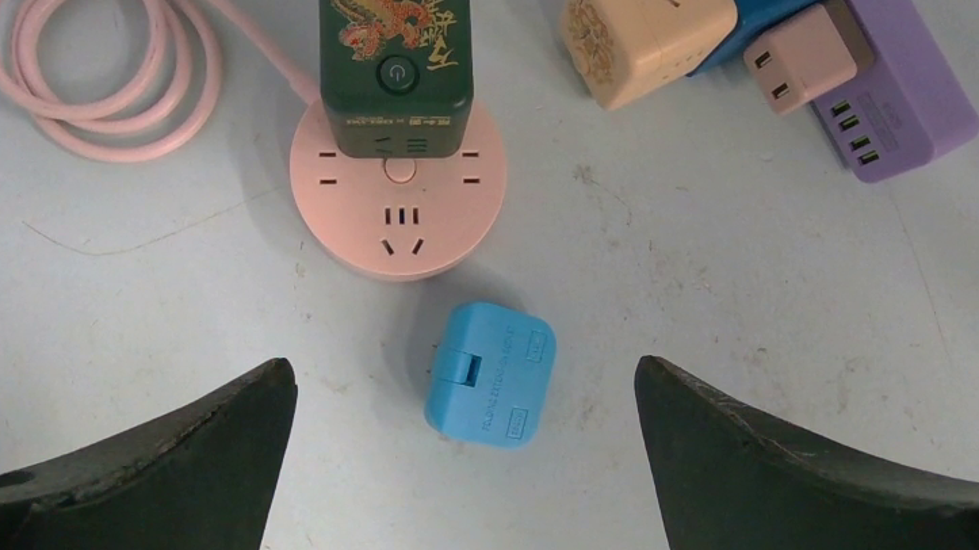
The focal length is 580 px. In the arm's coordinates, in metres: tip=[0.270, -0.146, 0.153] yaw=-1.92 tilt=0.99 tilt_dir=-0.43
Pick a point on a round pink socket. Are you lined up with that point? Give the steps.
Round pink socket: pixel (400, 213)
Where the gripper would land if it went straight down: (434, 366)
Gap right in the image ≈ -0.016 m
Gap up in the image ≈ 0.071 m
Image right, in the arm's axes = (cos(yaw), sin(yaw)) = (cos(-1.92), sin(-1.92)) = (-0.342, -0.940)
Image up, in the arm's axes = (-sin(yaw), cos(yaw)) = (0.940, -0.342)
Move = gap right × image right + gap up × image up = -0.016 × (-0.342, -0.940) + 0.071 × (0.940, -0.342) = (0.072, -0.009) m
Goal = tip + move = (0.270, -0.146) + (0.072, -0.009) = (0.342, -0.155) m
Distance to move = √(0.072² + (-0.009)²) = 0.073 m
Lined up (within 0.02 m)? 0.073 ≥ 0.02, so no
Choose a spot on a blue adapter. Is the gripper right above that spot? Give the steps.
Blue adapter: pixel (496, 355)
Where the gripper would land if it went straight down: (434, 366)
Gap right in the image ≈ 0.029 m
Gap up in the image ≈ 0.005 m
Image right, in the arm's axes = (cos(yaw), sin(yaw)) = (cos(-1.92), sin(-1.92)) = (-0.342, -0.940)
Image up, in the arm's axes = (-sin(yaw), cos(yaw)) = (0.940, -0.342)
Move = gap right × image right + gap up × image up = 0.029 × (-0.342, -0.940) + 0.005 × (0.940, -0.342) = (-0.005, -0.029) m
Goal = tip + move = (0.270, -0.146) + (-0.005, -0.029) = (0.265, -0.175) m
Distance to move = √((-0.005)² + (-0.029)²) = 0.029 m
Lined up (within 0.02 m)? 0.029 ≥ 0.02, so no
